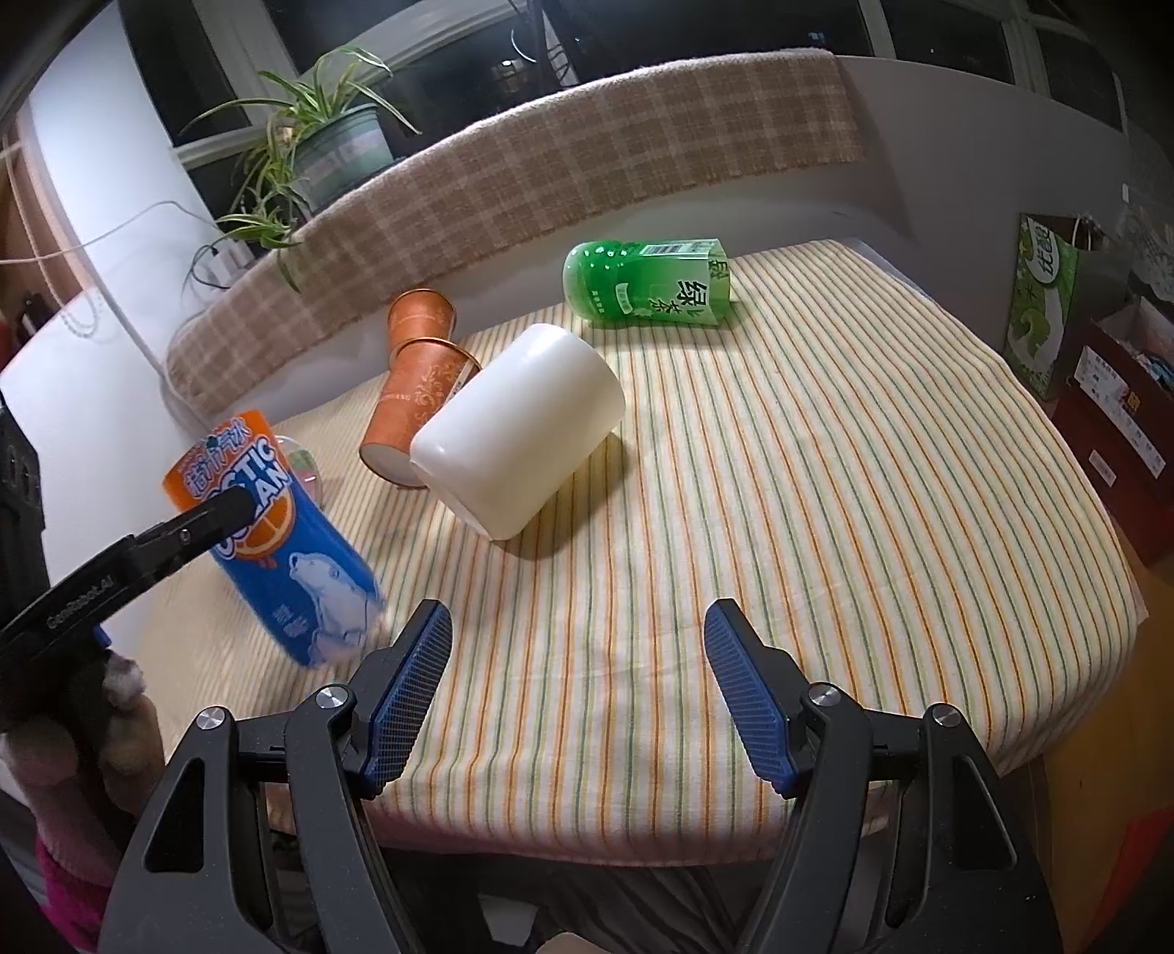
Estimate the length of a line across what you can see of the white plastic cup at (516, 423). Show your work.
Physical size ≈ 6.7 cm
Opposite edges: (472, 379), (569, 476)
Size in the image = sqrt((569 - 472)^2 + (476 - 379)^2) = 137 px
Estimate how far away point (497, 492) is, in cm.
19.5
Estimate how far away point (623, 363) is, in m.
0.304
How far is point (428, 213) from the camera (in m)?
0.362
